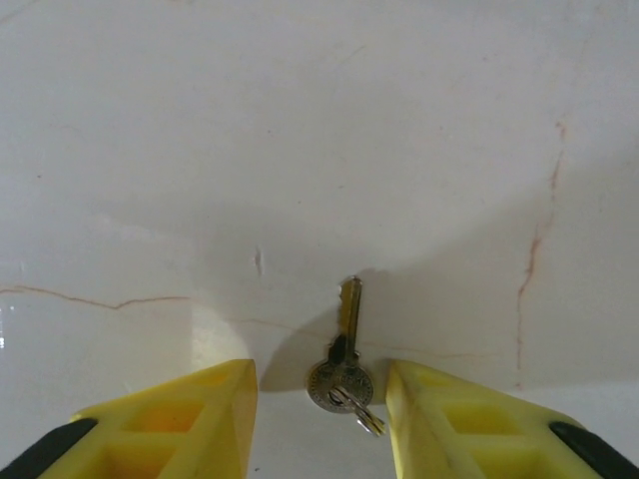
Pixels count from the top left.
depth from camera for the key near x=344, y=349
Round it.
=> 0.09 m
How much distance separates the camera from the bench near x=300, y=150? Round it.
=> 0.08 m
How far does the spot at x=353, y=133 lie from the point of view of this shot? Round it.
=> 0.08 m
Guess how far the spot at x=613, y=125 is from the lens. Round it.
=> 0.08 m
